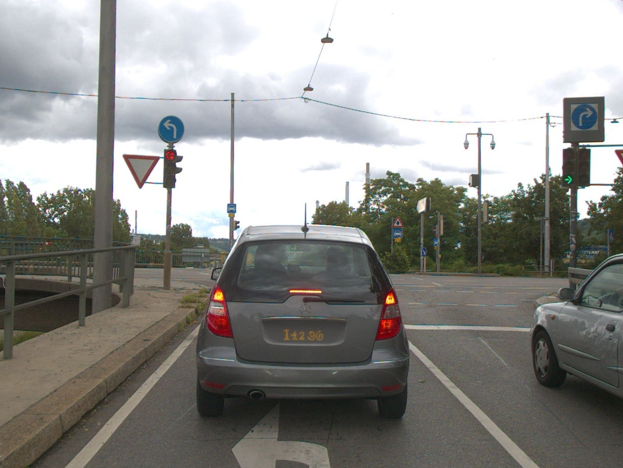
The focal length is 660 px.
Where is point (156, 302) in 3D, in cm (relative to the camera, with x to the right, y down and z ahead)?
(-296, 125, 1252)

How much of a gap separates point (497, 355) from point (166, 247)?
104 feet

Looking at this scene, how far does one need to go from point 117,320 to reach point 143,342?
2.13 m

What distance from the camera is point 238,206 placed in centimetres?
4301

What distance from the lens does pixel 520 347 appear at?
917cm

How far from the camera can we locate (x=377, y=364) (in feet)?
16.7

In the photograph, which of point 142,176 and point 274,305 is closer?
point 274,305

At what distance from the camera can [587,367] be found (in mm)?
6041

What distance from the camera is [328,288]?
548 cm

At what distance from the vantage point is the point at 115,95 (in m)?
11.6

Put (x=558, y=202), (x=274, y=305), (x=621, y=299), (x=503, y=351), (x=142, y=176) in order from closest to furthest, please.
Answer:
(x=274, y=305) → (x=621, y=299) → (x=503, y=351) → (x=142, y=176) → (x=558, y=202)

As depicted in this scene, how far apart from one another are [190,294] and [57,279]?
4.30 meters

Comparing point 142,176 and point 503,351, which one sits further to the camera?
point 142,176

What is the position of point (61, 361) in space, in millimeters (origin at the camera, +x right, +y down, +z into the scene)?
(-2519, 1225, 6625)

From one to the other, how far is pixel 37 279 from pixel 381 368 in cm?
1329

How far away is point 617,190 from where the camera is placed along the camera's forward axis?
47004 millimetres

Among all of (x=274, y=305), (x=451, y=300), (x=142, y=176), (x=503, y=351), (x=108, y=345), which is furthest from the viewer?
(x=451, y=300)

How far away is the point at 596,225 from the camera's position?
167 feet

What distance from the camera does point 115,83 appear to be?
11.7 m

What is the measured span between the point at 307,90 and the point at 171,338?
2546 centimetres

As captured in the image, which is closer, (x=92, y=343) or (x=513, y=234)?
(x=92, y=343)

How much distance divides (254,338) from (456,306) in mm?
10529

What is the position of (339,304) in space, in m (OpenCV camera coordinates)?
(0.21, 0.52, 5.07)
